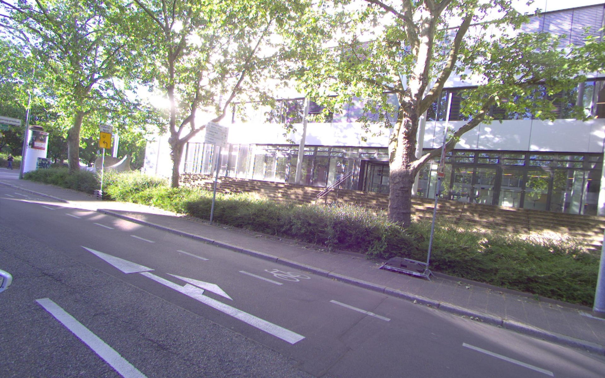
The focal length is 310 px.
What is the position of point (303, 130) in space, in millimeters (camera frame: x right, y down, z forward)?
(-12, -4221, 20406)

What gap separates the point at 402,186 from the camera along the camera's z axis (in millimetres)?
8538

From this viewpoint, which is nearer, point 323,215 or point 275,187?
point 323,215

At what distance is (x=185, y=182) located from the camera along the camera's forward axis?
23.6m

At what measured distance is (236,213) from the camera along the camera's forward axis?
11.4 meters

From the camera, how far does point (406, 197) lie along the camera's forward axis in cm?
859

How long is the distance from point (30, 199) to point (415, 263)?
15.1m

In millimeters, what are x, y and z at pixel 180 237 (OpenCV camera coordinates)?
(-3631, 1124, 9130)

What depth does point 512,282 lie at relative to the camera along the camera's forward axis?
6.73 metres

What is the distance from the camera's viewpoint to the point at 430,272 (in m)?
7.39

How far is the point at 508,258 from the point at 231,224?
834cm

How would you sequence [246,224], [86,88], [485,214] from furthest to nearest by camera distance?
[86,88] > [485,214] > [246,224]

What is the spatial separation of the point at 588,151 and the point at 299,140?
17660mm

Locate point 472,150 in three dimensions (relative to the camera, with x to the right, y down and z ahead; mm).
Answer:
(10216, -2737, 18840)

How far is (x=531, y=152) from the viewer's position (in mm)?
17336

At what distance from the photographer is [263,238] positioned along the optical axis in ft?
32.1

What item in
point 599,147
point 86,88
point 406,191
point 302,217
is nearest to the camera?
point 406,191

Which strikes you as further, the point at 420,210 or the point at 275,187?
the point at 275,187

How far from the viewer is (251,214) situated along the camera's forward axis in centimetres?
1082

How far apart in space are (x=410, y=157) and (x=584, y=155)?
1387cm

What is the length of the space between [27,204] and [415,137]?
1355 cm

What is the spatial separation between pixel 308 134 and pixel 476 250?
61.2 feet

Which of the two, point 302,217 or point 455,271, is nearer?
point 455,271
